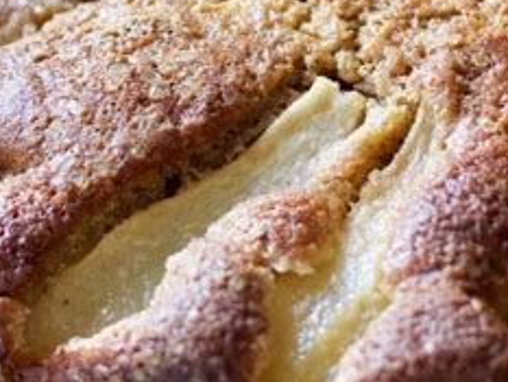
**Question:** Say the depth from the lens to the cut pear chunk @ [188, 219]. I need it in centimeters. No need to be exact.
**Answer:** 44 centimeters, roughly.

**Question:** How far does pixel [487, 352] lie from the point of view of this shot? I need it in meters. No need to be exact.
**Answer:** 0.41 meters or so.

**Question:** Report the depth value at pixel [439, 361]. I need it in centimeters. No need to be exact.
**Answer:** Close to 41 centimeters.

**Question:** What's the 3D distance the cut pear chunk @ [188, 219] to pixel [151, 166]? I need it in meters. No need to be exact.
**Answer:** Somewhere around 0.01 meters.

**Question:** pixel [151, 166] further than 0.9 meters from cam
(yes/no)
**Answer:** no

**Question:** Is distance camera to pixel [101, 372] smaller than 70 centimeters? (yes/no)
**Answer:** yes

